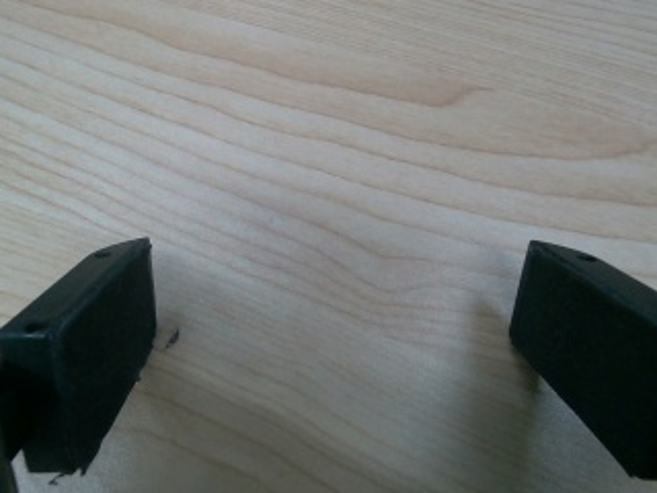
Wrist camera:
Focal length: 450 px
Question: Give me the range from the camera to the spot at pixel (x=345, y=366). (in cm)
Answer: 9.9 cm

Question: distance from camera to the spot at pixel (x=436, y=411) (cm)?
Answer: 9.6 cm

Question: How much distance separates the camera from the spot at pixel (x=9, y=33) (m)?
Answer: 0.142 m

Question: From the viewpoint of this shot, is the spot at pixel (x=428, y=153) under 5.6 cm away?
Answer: no

